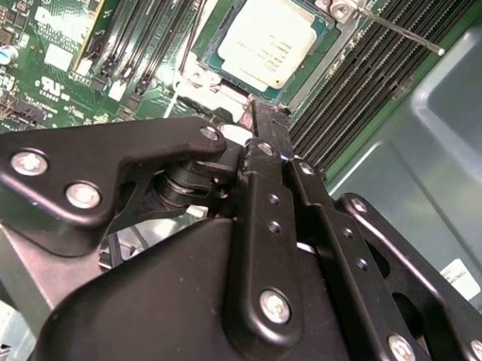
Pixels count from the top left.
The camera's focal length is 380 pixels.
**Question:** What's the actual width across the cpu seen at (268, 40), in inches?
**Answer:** 1.7 inches

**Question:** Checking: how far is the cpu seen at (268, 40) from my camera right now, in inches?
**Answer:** 7.8 inches

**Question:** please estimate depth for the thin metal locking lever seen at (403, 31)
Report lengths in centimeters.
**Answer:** 19.9 centimeters

